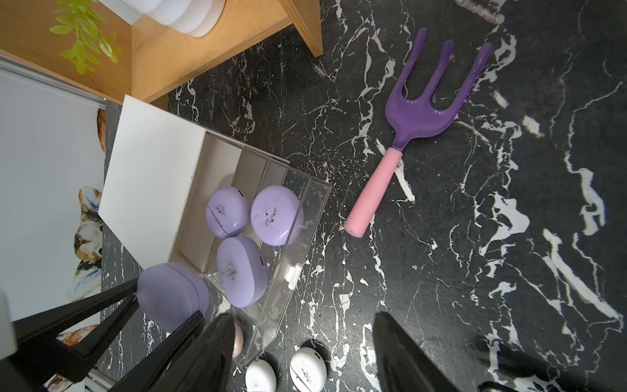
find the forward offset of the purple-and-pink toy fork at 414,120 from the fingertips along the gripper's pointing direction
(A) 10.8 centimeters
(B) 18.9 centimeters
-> (B) 18.9 centimeters
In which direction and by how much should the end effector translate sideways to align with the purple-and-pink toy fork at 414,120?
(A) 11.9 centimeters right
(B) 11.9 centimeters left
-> (A) 11.9 centimeters right
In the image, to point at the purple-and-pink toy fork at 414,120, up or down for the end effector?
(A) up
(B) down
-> (A) up
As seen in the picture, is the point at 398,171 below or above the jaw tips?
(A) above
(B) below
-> (A) above
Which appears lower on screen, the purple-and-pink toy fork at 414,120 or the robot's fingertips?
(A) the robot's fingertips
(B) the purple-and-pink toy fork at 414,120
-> (A) the robot's fingertips
